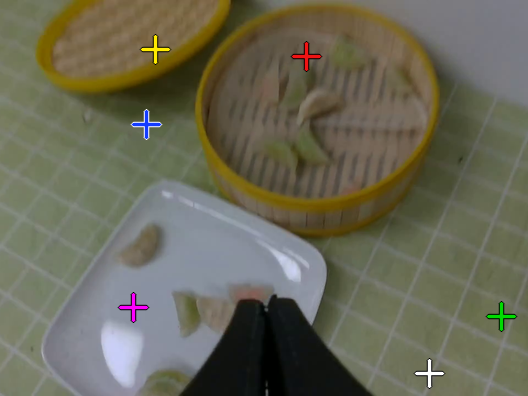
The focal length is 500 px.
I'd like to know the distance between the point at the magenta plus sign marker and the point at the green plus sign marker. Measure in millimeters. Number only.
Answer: 379
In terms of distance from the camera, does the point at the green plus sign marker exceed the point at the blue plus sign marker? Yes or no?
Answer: no
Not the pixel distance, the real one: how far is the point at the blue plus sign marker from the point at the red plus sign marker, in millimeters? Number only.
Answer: 231
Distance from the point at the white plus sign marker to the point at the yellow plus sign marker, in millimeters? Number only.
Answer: 546
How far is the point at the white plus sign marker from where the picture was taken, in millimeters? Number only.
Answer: 482
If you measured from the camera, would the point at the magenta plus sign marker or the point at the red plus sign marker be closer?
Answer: point at the magenta plus sign marker
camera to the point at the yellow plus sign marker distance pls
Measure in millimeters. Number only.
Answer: 715
